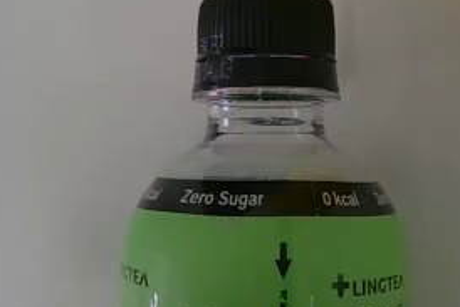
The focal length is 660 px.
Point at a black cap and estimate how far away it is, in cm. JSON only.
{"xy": [235, 39], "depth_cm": 13.4}
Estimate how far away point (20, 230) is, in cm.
20.5
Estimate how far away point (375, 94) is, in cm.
17.1
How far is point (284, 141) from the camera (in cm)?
13.4
